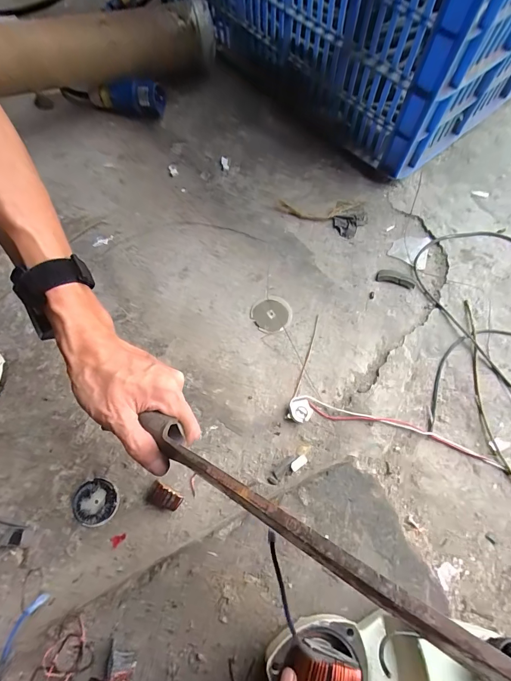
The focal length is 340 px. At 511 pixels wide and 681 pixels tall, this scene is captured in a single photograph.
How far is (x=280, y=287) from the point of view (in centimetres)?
48.9

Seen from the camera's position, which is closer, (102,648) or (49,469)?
(102,648)

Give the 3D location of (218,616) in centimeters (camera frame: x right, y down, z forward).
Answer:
(-3.5, 26.0, 30.9)

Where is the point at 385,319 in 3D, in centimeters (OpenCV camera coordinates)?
(18.0, -2.8, 46.7)

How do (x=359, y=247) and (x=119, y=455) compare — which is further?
(x=359, y=247)

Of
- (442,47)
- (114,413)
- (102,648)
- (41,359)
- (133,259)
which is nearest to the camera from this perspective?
(114,413)

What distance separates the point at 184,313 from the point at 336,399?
23.9 cm

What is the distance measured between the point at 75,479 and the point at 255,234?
0.408 meters

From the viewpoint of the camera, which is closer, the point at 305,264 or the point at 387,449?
the point at 387,449

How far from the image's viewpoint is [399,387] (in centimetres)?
43.2

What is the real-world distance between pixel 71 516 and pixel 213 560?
185mm

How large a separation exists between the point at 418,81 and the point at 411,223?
6.99 inches

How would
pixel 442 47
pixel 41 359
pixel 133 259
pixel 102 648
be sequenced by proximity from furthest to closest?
pixel 133 259, pixel 41 359, pixel 442 47, pixel 102 648

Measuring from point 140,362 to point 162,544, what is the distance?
0.752ft

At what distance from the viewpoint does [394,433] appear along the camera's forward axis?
0.410 meters

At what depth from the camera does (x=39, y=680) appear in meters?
0.293

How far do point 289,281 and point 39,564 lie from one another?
0.460 m

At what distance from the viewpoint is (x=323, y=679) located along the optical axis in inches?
9.61

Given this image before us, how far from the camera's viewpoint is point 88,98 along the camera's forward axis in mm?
610

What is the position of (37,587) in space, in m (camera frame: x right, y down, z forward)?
(-0.239, 0.271, 0.362)

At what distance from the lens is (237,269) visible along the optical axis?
49.9 centimetres

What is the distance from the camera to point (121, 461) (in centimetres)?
40.9

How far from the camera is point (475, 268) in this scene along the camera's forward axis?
1.612 ft
